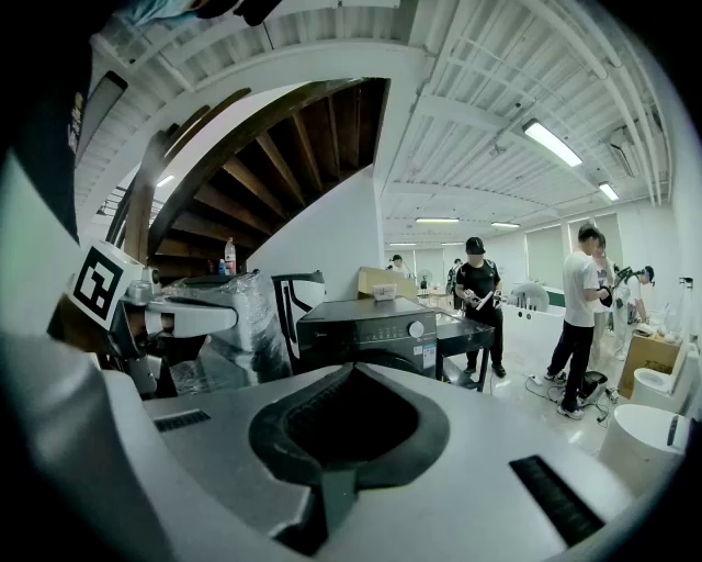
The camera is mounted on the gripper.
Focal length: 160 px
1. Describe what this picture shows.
A fisheye view of a bright white room with a wooden staircase on the left, a dark front-loading appliance near the middle, and several people standing and working among equipment and white fixtures on the right.
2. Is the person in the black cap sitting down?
No, they are standing.
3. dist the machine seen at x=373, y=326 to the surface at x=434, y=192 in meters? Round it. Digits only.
3.3
